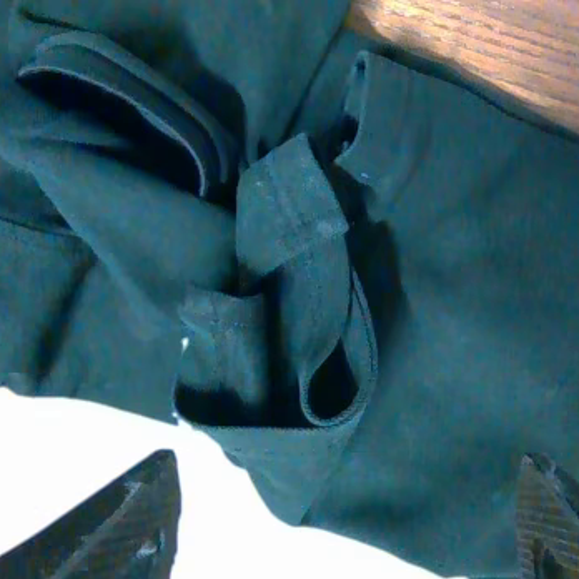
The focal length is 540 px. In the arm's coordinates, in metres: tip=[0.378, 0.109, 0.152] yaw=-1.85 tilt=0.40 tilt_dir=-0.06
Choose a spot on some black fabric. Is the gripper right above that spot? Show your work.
Black fabric: pixel (238, 225)
Where the gripper would land: (377, 378)
Offset right in the picture ≈ -0.053 m
Offset up in the picture ≈ 0.059 m
Picture right, in the arm's axes = (cos(yaw), sin(yaw)) = (cos(-1.85), sin(-1.85)) = (-0.276, -0.961)
Picture up, in the arm's axes = (-sin(yaw), cos(yaw)) = (0.961, -0.276)
Move = offset right · picture right + offset up · picture up = -0.053 · (-0.276, -0.961) + 0.059 · (0.961, -0.276) = (0.071, 0.035) m
New position = tip + move = (0.378, 0.109) + (0.071, 0.035) = (0.449, 0.144) m
Length of the move = √(0.071² + 0.035²) = 0.079 m
Lined up (within 0.02 m)? 0.079 ≥ 0.02, so no
